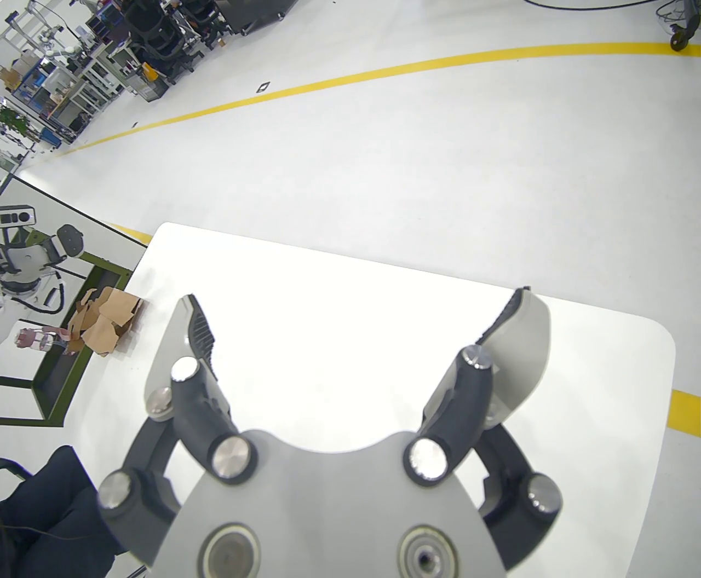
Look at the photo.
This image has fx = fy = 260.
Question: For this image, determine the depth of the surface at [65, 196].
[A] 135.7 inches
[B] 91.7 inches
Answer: A

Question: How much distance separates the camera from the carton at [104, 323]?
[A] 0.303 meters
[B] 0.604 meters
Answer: B

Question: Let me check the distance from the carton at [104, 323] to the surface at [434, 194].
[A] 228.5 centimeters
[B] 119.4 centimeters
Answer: B

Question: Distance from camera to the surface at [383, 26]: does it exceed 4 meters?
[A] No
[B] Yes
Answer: A

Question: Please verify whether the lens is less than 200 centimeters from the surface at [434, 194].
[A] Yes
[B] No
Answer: A

